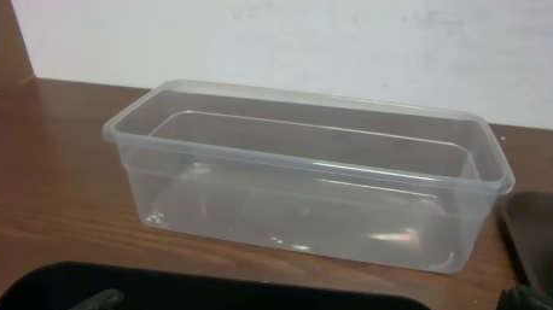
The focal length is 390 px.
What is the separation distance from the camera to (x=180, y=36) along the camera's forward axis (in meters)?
0.612

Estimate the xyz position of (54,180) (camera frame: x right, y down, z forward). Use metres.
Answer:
(-0.232, 0.027, 0.435)

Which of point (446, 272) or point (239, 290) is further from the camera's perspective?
point (446, 272)

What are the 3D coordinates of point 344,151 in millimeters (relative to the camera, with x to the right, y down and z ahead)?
(72, -4, 405)

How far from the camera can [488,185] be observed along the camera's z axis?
0.257 m

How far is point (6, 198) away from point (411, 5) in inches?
20.48

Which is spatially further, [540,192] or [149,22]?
[149,22]

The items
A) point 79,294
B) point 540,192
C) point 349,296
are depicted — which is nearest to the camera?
point 349,296

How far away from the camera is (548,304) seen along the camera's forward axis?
73 millimetres

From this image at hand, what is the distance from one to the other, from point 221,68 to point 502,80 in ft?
1.372

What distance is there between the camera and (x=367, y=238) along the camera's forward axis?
0.309 meters

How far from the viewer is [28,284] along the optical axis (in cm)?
24.0

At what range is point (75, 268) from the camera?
24.9cm

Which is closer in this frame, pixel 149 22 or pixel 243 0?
pixel 243 0

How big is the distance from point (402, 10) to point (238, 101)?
27.8cm

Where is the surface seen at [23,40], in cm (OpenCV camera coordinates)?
(-40.2, -18.3, 67.3)

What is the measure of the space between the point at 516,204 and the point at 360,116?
0.601 feet

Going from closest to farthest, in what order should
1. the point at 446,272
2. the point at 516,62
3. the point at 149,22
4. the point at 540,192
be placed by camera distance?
the point at 446,272, the point at 540,192, the point at 516,62, the point at 149,22

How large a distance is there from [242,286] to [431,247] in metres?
0.155

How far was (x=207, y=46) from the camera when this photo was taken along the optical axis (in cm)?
61.1

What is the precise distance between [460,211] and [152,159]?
0.779ft

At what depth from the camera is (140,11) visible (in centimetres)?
60.7

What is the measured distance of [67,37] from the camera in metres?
0.654
